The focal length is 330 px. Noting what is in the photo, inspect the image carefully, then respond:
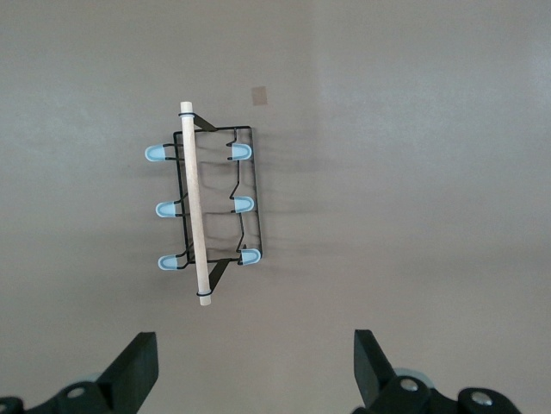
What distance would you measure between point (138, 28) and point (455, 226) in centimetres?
63.4

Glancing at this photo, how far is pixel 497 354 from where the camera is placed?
62.0 cm

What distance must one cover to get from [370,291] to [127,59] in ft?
1.895

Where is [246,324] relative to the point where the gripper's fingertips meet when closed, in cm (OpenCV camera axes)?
(-4.7, 14.6, 44.5)

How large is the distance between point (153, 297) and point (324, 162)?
1.275 feet

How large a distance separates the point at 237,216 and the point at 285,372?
30.6 centimetres

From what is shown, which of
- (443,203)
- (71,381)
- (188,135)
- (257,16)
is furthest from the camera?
(71,381)

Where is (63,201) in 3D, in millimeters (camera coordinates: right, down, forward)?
(-375, -16, 578)

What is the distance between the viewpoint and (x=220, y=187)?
576 millimetres

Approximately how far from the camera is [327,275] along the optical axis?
1.961 ft

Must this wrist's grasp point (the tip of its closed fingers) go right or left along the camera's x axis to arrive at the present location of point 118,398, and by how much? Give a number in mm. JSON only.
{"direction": "left", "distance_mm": 46}

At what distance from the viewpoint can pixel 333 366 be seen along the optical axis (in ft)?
2.038

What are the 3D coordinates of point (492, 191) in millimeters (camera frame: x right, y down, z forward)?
(376, -33, 580)

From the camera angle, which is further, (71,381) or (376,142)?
(71,381)

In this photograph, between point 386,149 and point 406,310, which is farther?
point 406,310

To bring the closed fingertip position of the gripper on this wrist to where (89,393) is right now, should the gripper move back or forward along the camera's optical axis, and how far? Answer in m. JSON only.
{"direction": "back", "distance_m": 0.061}

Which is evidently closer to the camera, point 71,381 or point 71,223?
point 71,223

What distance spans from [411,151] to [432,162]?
0.041 metres

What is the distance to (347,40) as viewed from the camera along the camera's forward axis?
0.545 metres

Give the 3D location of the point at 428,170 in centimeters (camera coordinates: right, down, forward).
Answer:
(25.9, -7.0, 57.4)

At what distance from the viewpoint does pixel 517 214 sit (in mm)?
585

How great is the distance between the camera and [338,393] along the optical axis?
2.063 feet

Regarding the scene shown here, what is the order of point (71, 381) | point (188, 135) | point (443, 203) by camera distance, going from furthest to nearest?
point (71, 381) > point (443, 203) > point (188, 135)

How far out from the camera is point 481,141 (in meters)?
0.568

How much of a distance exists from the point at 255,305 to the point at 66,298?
0.343 m

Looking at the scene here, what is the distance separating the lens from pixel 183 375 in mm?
622

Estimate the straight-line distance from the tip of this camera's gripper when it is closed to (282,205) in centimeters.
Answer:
42.3
